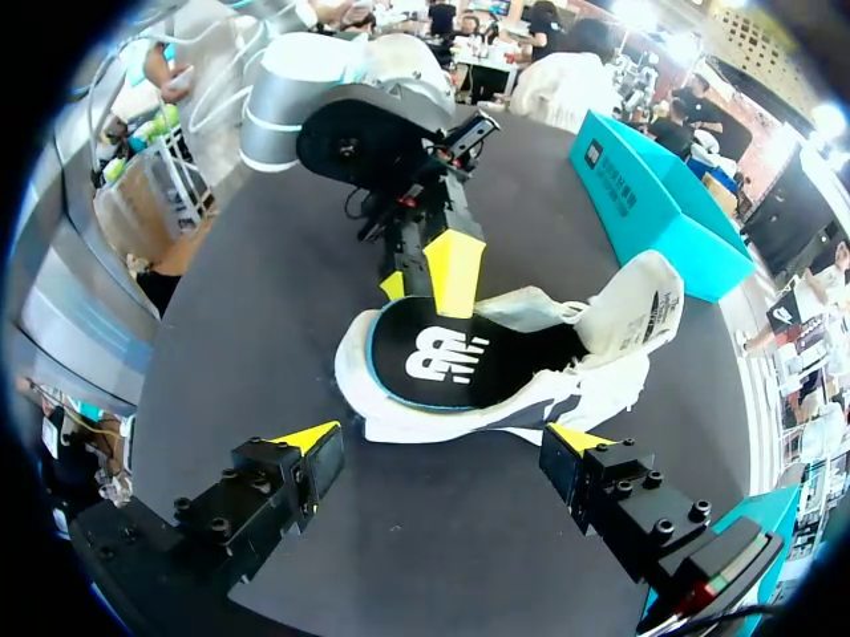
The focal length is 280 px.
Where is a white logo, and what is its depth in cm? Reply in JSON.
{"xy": [444, 352], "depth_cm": 16.3}
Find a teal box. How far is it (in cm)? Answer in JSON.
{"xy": [654, 205], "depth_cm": 27.4}
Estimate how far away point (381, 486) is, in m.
0.202
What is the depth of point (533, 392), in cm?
14.8
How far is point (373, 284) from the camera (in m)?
0.291
